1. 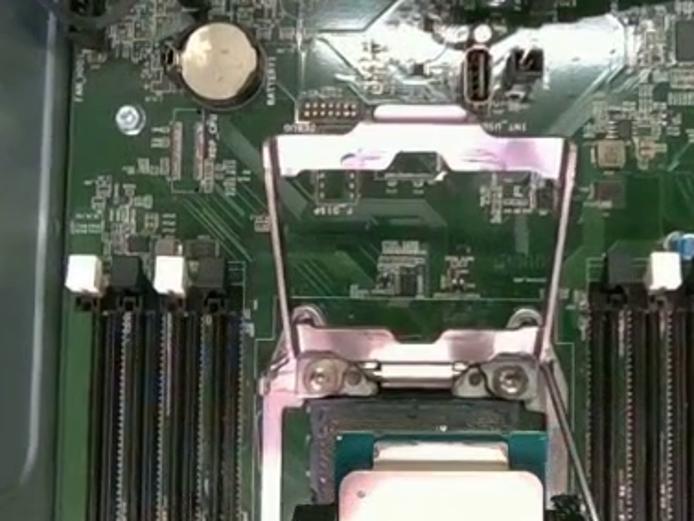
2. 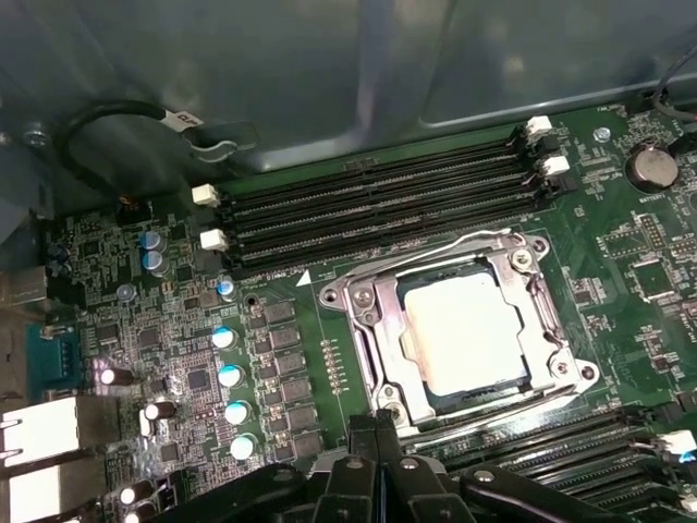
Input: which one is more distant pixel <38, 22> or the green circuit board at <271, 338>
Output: The green circuit board at <271, 338>.
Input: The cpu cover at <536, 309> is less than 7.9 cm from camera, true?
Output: No.
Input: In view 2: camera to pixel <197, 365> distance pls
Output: 17.1 cm.
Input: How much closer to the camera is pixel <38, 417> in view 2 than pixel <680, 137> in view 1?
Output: 4.4 cm.
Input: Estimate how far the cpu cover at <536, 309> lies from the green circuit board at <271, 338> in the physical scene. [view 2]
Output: 10.7 cm.
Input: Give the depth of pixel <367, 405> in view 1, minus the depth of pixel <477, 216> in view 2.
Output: -2.9 cm.
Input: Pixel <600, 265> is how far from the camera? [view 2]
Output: 18.9 cm.
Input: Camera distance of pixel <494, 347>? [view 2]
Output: 16.9 cm.
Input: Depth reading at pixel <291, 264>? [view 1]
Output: 18.7 cm.
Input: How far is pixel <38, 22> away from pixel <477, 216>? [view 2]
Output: 16.3 cm.
